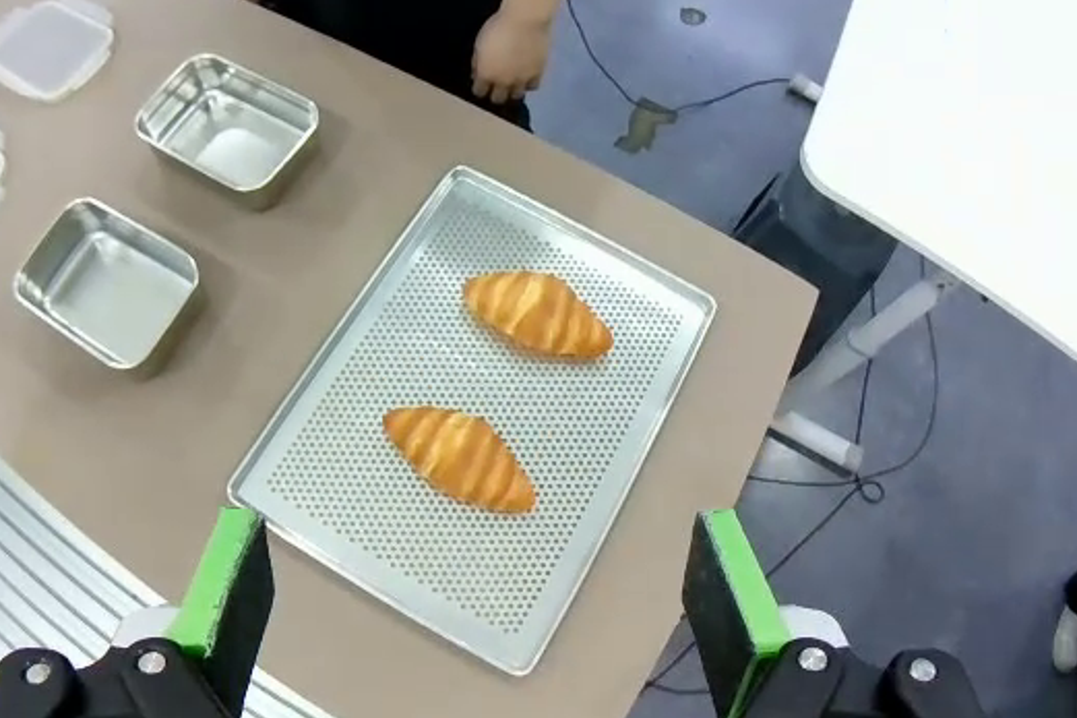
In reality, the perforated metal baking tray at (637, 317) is 30.9 centimetres wide.
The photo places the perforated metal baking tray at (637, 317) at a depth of 72.2 centimetres.
